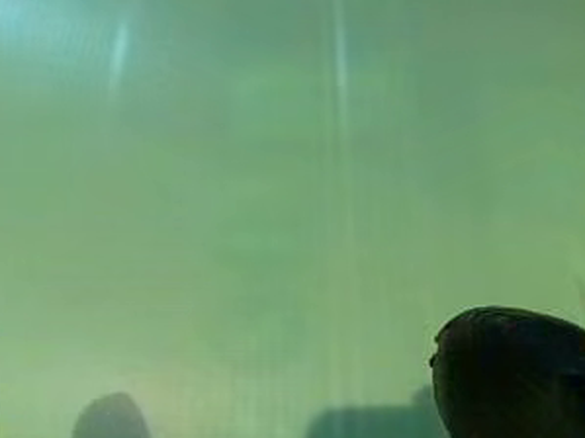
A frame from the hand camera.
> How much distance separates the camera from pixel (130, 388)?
16.4 centimetres
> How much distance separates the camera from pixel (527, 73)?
22.4 centimetres
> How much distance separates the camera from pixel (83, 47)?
24.4 centimetres
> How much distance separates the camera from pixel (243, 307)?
17.7 centimetres
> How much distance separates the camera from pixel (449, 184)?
19.9 centimetres
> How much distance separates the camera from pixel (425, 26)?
23.9 centimetres
